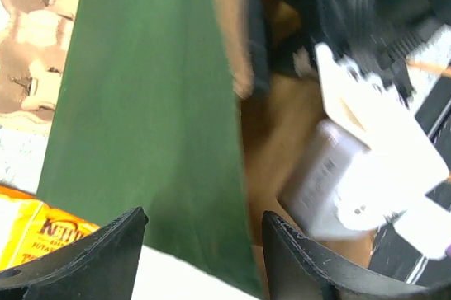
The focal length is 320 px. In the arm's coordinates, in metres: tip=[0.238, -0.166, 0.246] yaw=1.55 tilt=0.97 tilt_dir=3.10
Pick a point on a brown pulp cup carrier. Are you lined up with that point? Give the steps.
Brown pulp cup carrier: pixel (24, 58)
Spot straight below the gripper: (205, 211)
Offset right in the image ~ -0.200 m
Offset up in the image ~ 0.163 m
Image right, in the arm's axes = (cos(yaw), sin(yaw)) = (cos(1.55), sin(1.55)) = (0.021, 1.000)
Image up, in the arm's axes = (-sin(yaw), cos(yaw)) = (-1.000, 0.021)
Move = offset right * image right + offset up * image up = -0.200 * (0.021, 1.000) + 0.163 * (-1.000, 0.021) = (-0.167, -0.197) m
Goal = tip + move = (0.238, -0.166) + (-0.167, -0.197) = (0.071, -0.363) m
Distance to move = sqrt((-0.167)**2 + (-0.197)**2) = 0.258 m
Lined up (within 0.02 m)? 0.258 >= 0.02, so no
